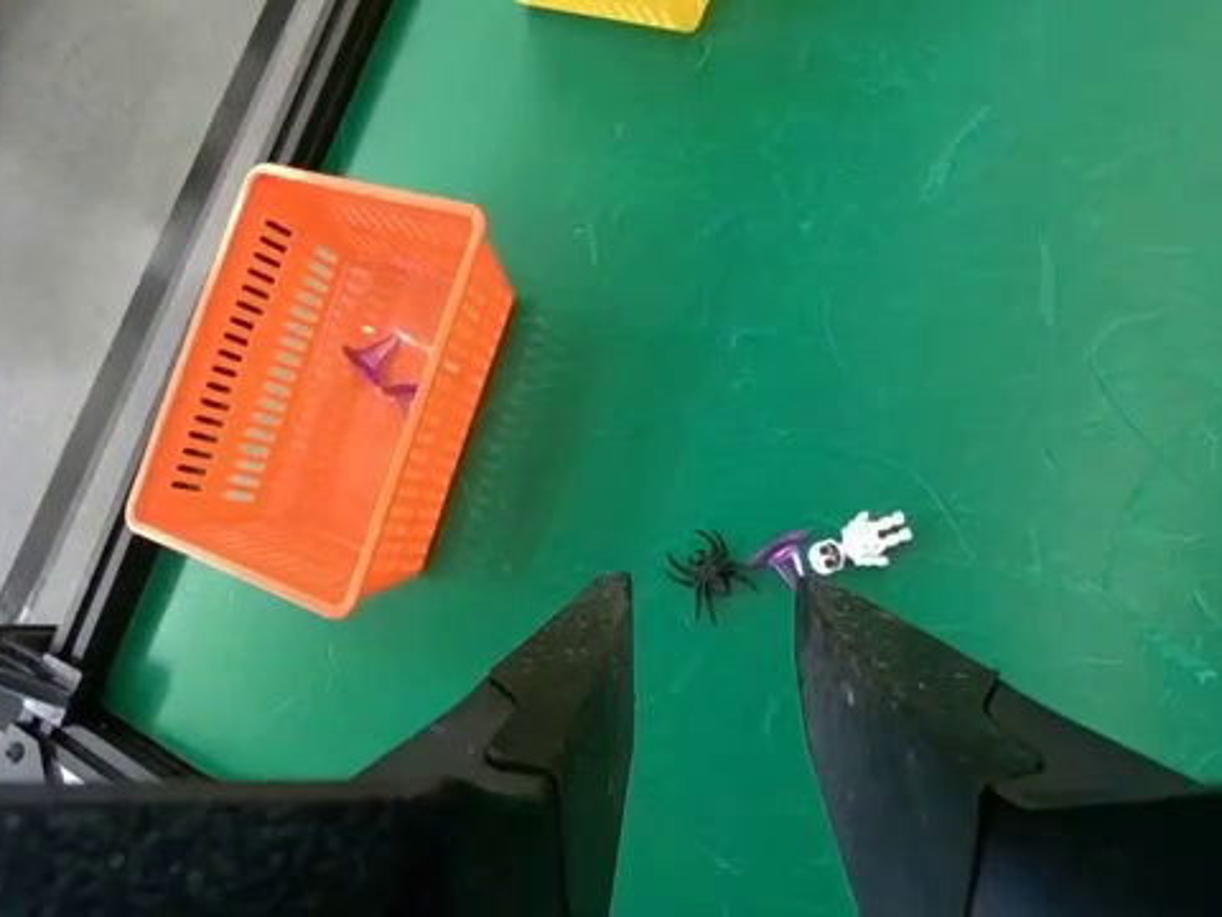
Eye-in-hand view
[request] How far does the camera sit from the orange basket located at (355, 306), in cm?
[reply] 36.3 centimetres from the camera.
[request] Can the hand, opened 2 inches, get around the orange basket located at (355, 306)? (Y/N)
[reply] N.
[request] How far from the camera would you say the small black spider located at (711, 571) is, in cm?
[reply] 30.2 centimetres.
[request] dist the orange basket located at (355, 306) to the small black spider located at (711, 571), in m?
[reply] Approximately 0.197 metres.
